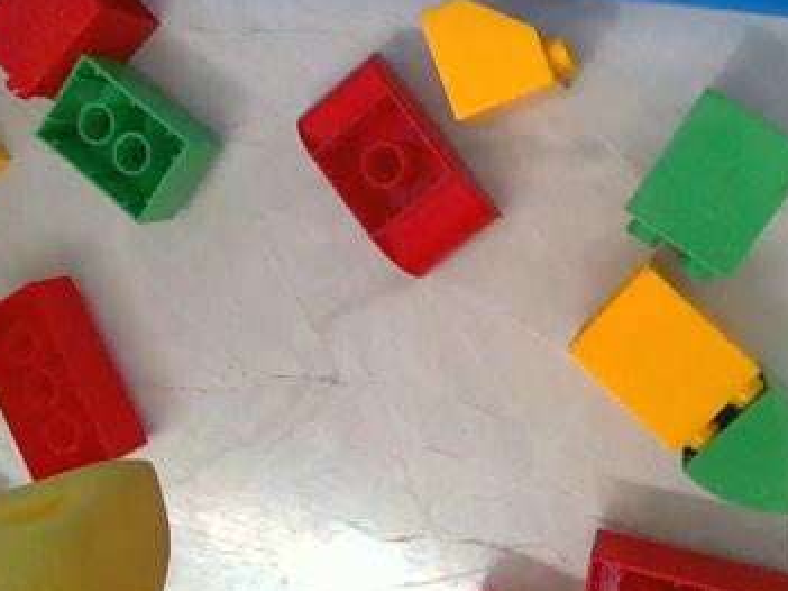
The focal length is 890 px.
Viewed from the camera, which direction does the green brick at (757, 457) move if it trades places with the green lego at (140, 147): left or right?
Left.

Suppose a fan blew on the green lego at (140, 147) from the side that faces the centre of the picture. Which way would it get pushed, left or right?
Left.

